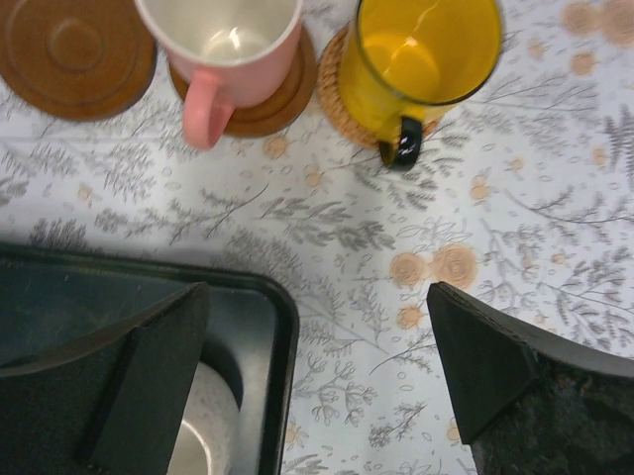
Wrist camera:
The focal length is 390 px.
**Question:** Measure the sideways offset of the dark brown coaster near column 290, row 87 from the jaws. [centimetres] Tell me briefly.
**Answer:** Something like 2.2 cm left.

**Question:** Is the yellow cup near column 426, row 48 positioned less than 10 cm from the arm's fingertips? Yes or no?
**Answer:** no

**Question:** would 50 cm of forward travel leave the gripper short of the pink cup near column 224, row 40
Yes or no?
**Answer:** no

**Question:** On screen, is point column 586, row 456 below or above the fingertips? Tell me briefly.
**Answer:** In the shot, point column 586, row 456 is below the fingertips.

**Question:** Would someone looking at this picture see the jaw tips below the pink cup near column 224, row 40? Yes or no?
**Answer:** Yes.

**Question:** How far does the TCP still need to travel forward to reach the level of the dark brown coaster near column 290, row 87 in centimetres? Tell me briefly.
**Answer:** Looks like 19.2 cm.

